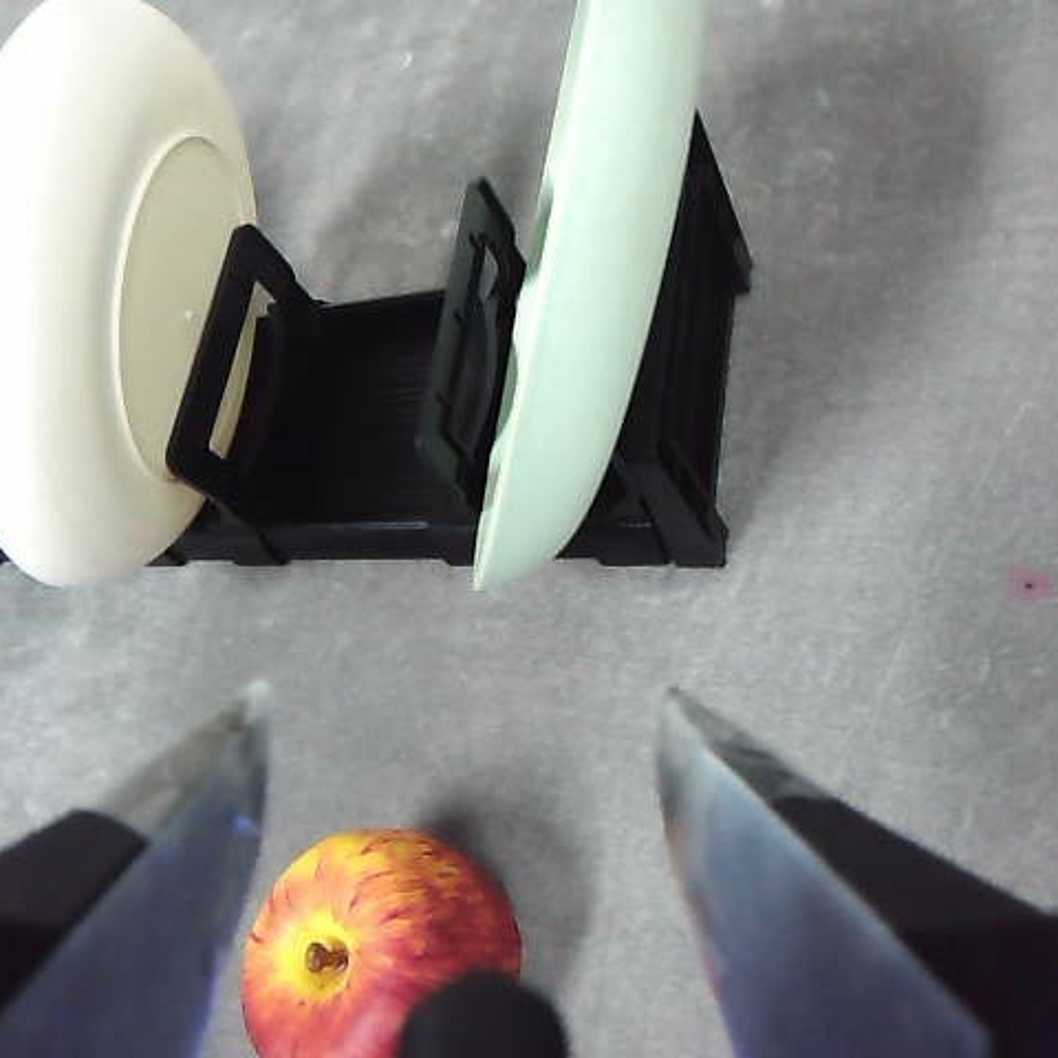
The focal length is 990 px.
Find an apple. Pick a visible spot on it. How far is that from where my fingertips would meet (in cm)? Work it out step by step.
Where the fingertips would meet: pixel (466, 717), depth: about 13.4 cm
Apple: pixel (378, 915), depth: about 25.1 cm
Forward = object depth - fingertip depth = 25.1 - 13.4 = 11.7 cm
Right of the fingertips: about -2.2 cm
Down from the fingertips: about 7.3 cm
Total distance = sqrt(forward^2 + right^2 + down^2) = sqrt(11.7^2 + (-2.2)^2 + 7.3^2) = 14.0 cm
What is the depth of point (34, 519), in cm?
28.5
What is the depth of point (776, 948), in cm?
9.5
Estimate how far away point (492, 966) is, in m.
0.262
